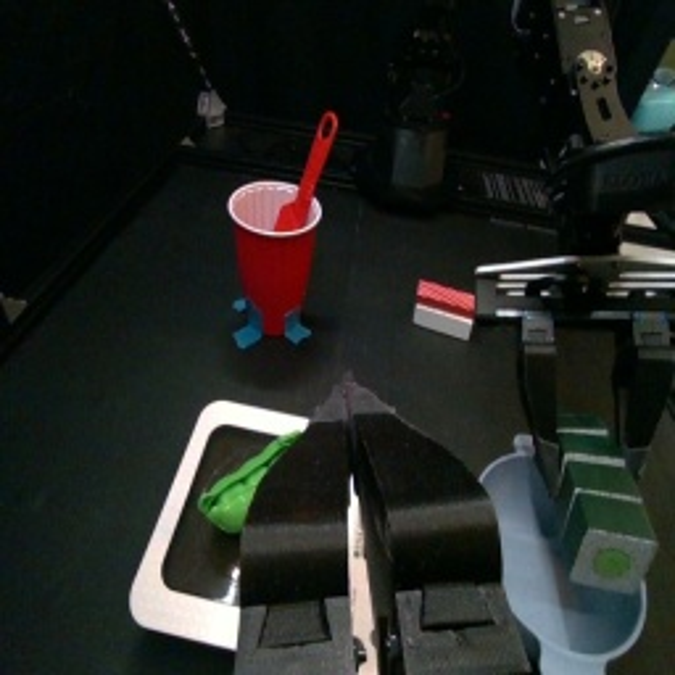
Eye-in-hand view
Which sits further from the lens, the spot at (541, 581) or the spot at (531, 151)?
The spot at (531, 151).

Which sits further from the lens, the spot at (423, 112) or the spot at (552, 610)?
The spot at (423, 112).

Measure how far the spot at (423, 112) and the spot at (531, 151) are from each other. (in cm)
Around 38.3 cm, point to point.

